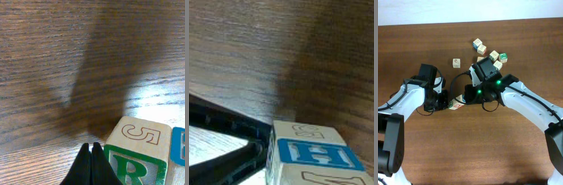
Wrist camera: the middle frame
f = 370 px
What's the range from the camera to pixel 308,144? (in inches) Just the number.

5.6

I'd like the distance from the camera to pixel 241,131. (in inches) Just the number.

6.6

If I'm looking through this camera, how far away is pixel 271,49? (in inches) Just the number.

8.0

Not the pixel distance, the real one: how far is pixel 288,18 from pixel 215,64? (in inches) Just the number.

2.3

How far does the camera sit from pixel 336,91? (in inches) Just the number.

7.0

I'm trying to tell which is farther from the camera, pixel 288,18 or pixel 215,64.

pixel 215,64

